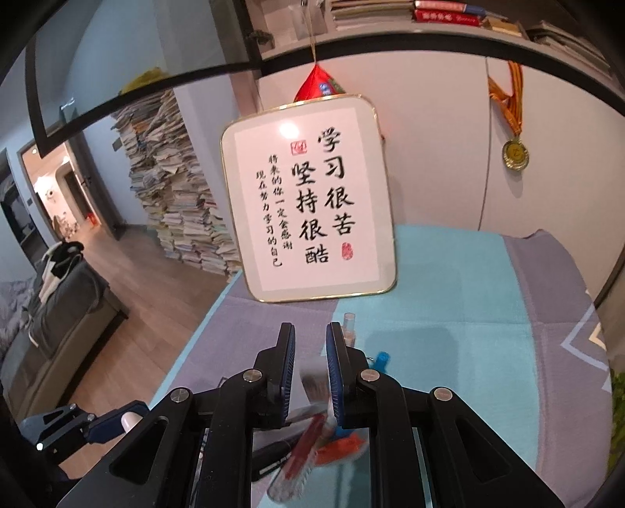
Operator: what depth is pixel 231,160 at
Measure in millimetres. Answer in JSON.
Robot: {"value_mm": 268}
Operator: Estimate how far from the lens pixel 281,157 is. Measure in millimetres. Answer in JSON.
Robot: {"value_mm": 259}
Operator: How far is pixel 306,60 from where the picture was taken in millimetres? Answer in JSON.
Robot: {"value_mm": 395}
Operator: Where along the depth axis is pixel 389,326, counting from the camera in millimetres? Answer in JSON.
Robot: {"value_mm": 254}
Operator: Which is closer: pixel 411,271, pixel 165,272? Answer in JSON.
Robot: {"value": "pixel 411,271"}
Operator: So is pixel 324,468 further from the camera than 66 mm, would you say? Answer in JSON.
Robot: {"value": true}
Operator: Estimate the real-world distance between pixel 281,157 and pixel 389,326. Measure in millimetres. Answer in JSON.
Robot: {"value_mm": 230}
